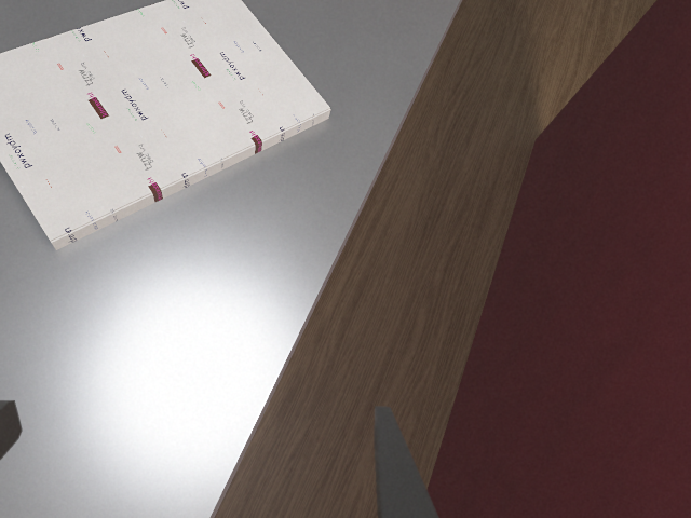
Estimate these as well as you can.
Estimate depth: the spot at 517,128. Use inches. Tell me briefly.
From where the picture was taken, the spot at 517,128 is about 58.5 inches away.

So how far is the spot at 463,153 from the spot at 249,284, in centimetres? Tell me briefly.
Measured in 3D, the distance from the spot at 463,153 to the spot at 249,284 is 118.4 centimetres.

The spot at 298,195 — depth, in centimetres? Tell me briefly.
Measured from the camera, the spot at 298,195 is 35.4 centimetres away.

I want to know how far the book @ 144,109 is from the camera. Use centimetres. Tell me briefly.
The book @ 144,109 appears at a camera distance of 34.3 centimetres.

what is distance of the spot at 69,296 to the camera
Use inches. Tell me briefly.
The spot at 69,296 appears at a camera distance of 11.7 inches.

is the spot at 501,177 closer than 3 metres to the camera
Yes.

